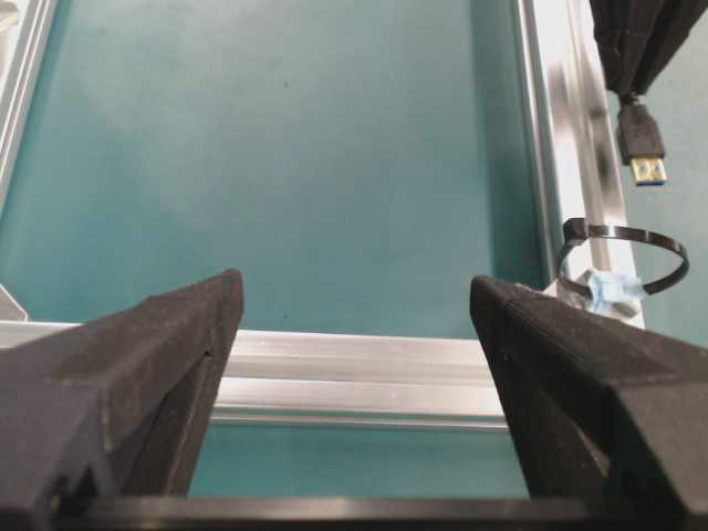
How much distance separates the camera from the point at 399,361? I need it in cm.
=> 27 cm
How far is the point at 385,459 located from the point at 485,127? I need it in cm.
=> 17 cm
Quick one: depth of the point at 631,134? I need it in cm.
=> 28 cm
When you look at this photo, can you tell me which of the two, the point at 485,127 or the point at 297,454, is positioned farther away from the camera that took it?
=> the point at 485,127
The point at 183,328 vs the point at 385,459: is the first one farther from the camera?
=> no
